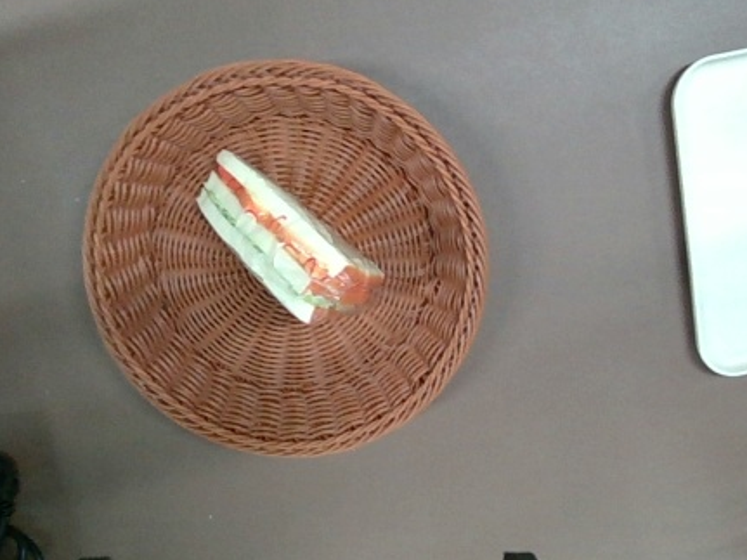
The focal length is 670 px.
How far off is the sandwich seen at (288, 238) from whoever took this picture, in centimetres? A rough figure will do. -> I'd estimate 44 centimetres.
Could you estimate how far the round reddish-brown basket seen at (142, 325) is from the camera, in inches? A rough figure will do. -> That's 20 inches.
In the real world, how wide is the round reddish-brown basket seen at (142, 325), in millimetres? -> I'd estimate 289 millimetres.
